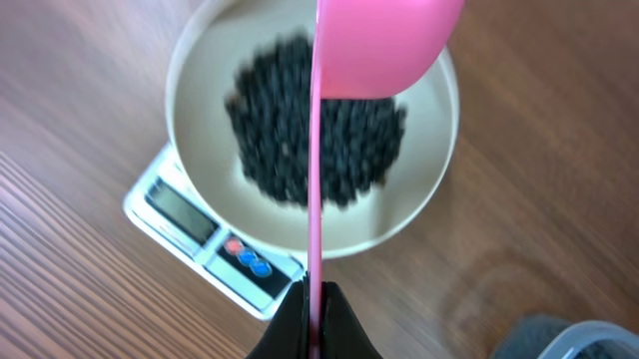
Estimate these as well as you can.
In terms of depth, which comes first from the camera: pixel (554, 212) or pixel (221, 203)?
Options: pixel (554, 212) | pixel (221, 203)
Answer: pixel (221, 203)
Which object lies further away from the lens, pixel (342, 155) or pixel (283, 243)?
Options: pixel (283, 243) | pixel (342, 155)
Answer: pixel (342, 155)
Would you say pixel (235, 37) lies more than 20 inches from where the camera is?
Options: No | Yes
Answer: No
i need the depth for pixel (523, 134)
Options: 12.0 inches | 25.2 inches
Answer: 12.0 inches
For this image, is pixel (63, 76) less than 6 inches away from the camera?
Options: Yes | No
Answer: No
